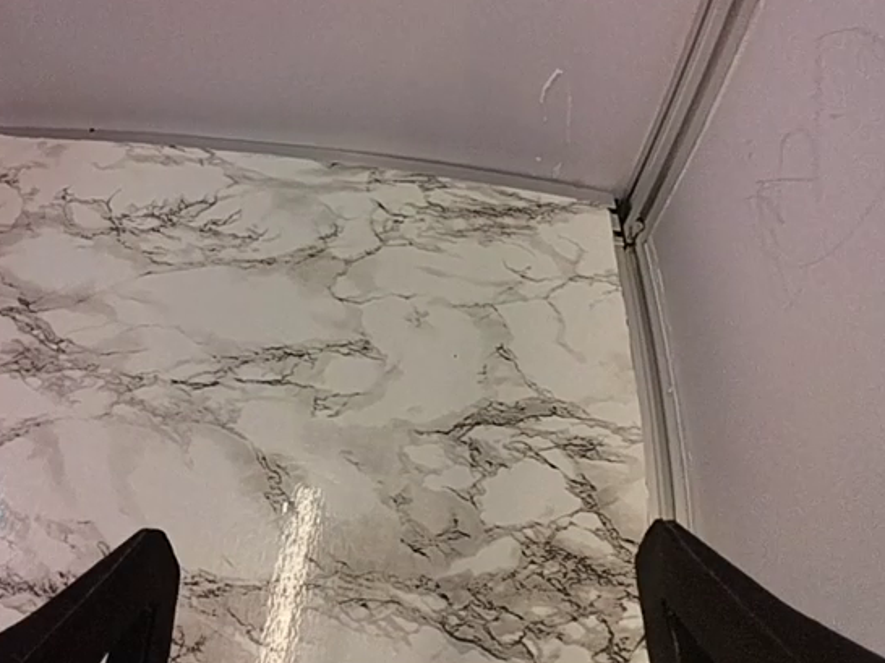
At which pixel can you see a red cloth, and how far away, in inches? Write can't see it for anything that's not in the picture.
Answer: can't see it
